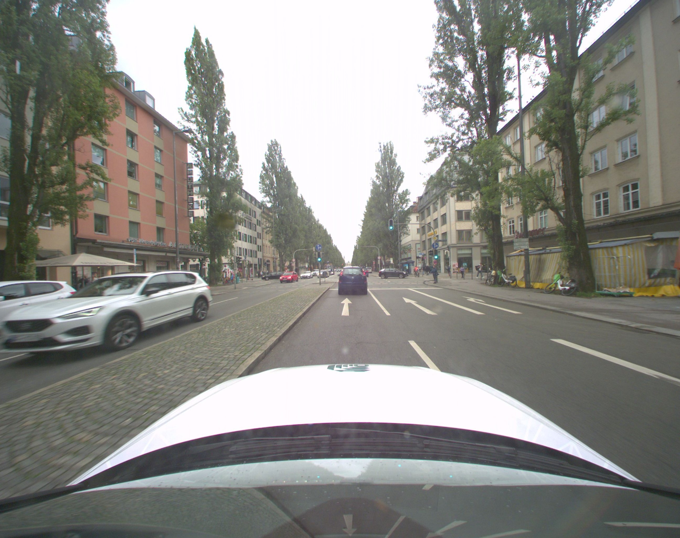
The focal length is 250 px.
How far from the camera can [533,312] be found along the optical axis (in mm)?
8212

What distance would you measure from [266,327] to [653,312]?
35.0ft

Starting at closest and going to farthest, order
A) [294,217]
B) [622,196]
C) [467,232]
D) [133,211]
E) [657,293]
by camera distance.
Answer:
1. [657,293]
2. [622,196]
3. [133,211]
4. [467,232]
5. [294,217]

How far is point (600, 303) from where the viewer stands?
890cm

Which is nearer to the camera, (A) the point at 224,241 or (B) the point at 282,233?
(A) the point at 224,241

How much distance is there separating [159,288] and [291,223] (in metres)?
63.7

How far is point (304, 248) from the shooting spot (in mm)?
70998

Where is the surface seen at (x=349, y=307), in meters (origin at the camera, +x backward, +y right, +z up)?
(-9.92, 0.20, -1.53)

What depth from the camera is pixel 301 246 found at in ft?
227

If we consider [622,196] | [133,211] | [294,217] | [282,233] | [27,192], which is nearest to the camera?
[27,192]

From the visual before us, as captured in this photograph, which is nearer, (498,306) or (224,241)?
(498,306)

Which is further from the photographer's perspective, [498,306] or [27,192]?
[27,192]

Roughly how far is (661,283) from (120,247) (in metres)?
33.7

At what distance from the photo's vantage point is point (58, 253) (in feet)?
60.3

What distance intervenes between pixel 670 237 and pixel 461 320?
10.8 metres

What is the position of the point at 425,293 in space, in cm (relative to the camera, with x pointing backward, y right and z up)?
(-1437, 454, -147)

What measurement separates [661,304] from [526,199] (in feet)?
20.1

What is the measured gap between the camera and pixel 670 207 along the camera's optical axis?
13707mm

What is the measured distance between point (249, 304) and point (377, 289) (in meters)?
9.19

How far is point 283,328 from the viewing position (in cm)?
601

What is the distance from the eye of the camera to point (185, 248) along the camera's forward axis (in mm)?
29650

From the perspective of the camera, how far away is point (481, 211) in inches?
715

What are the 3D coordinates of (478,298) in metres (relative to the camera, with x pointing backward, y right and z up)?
(-12.15, 6.36, -1.44)
